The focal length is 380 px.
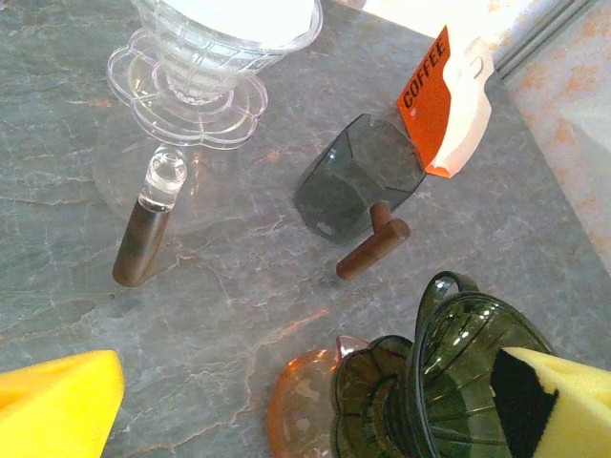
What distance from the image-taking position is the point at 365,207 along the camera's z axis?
0.32 metres

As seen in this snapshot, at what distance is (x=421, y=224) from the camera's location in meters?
0.45

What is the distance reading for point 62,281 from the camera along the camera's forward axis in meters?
0.26

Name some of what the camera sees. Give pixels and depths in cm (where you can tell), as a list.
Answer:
- clear dripper (209, 49)
- grey dripper (358, 177): 30.7 cm
- green dripper (458, 354): 20.7 cm
- orange saucer (290, 386): 28.5 cm

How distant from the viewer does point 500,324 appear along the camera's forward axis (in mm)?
195

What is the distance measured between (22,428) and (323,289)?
29.0 centimetres

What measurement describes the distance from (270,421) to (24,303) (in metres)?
0.18

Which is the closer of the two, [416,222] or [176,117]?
[176,117]

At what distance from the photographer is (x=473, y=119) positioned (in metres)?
0.45

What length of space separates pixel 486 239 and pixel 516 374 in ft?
1.48

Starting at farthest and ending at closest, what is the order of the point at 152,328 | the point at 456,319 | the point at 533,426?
the point at 152,328
the point at 456,319
the point at 533,426

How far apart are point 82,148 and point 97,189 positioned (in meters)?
0.04

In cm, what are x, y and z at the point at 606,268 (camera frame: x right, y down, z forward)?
(51.3, 6.5, 62.3)

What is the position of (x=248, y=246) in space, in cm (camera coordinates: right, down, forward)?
(-4.6, 1.5, 33.2)

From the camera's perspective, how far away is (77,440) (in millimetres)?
78

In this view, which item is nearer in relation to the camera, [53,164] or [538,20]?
[53,164]

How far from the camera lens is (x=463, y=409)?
0.709 ft

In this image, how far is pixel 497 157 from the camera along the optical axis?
0.61 m
